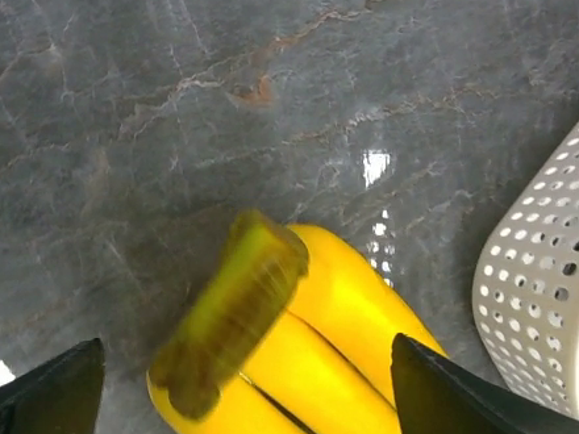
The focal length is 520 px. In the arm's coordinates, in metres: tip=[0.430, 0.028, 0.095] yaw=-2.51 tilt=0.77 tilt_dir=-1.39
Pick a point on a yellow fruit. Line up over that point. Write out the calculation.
Yellow fruit: at (342, 299)
Going straight down, the gripper lands at: (173, 295)
Offset right in the image ≈ 0.058 m
Offset up in the image ≈ 0.002 m
Image right, in the arm's axes = (cos(yaw), sin(yaw)) = (cos(-2.51), sin(-2.51)) = (-0.807, -0.590)
Image up, in the arm's axes = (-sin(yaw), cos(yaw)) = (0.590, -0.807)
Move = offset right × image right + offset up × image up = 0.058 × (-0.807, -0.590) + 0.002 × (0.590, -0.807) = (-0.046, -0.036) m
New position = tip + move = (0.430, 0.028) + (-0.046, -0.036) = (0.384, -0.008) m
Length of the move = √((-0.046)² + (-0.036)²) = 0.058 m
Lined up already (within 0.02 m)? 0.058 ≥ 0.02, so no
